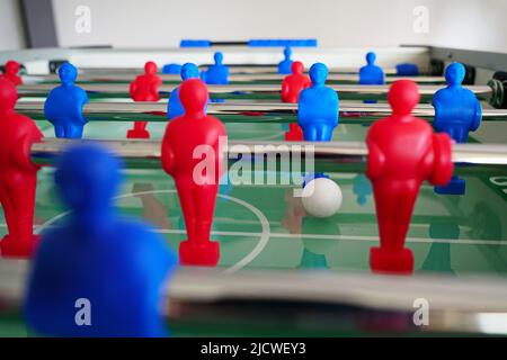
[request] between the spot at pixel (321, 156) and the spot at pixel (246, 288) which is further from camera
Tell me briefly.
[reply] The spot at pixel (321, 156), by depth.
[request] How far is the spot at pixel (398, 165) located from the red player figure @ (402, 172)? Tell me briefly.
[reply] roughly 0.5 cm
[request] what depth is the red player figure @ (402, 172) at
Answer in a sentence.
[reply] Its depth is about 42.6 cm.
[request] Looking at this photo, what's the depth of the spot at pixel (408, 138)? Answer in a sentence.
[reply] The camera is 42.0 cm from the spot at pixel (408, 138).
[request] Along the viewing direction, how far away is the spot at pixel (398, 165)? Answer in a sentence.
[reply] The spot at pixel (398, 165) sits about 42.5 cm away.
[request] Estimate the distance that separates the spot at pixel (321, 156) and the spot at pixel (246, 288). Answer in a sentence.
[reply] They're about 16.0 cm apart.
